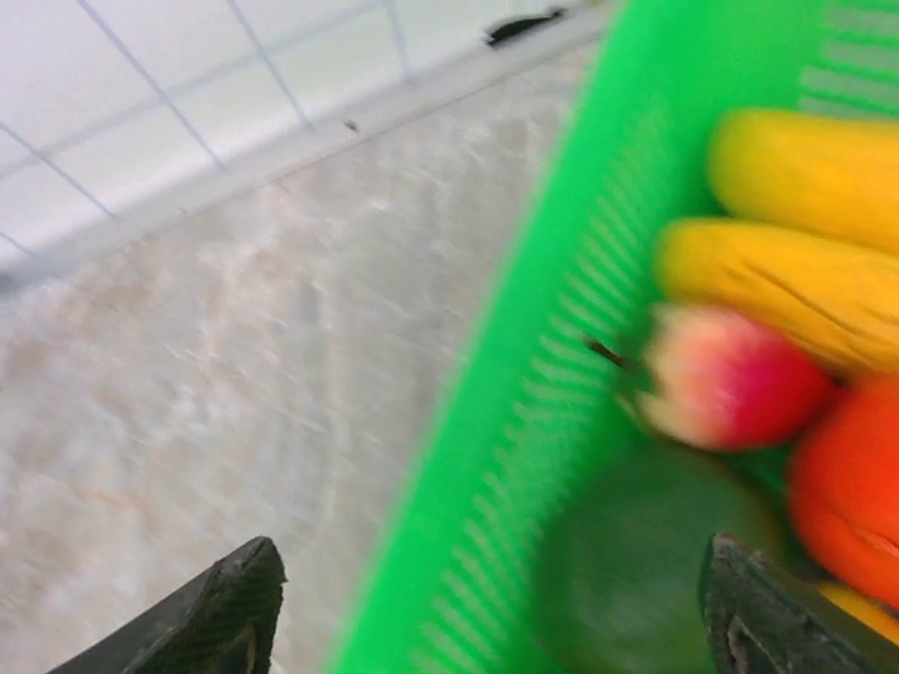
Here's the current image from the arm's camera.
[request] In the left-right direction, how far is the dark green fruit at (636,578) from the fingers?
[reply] Right by 4.2 centimetres
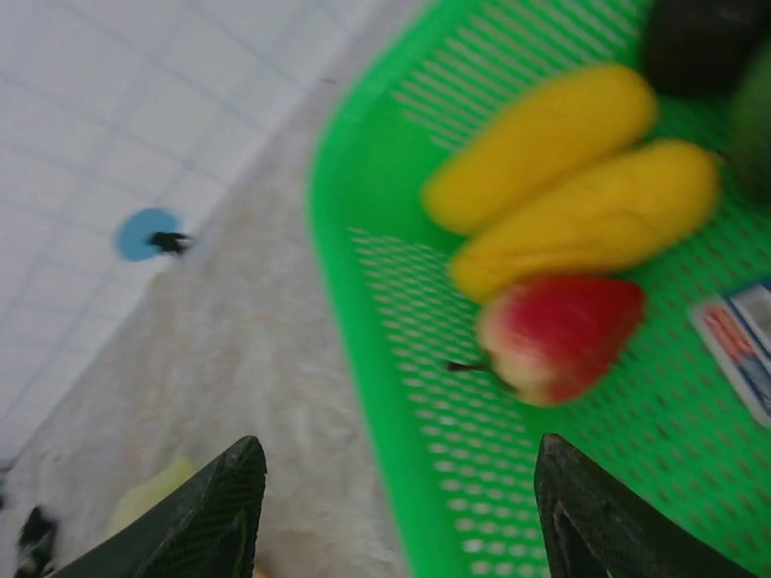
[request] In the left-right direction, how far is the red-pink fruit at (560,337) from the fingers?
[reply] Right by 6.6 centimetres
